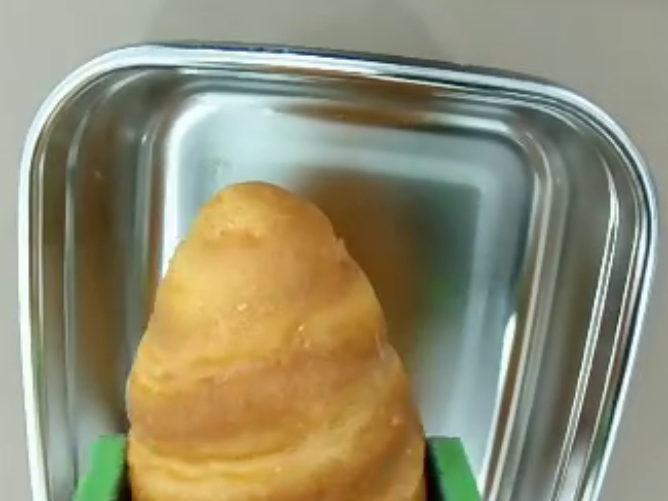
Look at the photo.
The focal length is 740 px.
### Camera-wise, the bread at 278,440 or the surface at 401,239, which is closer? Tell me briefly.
The bread at 278,440.

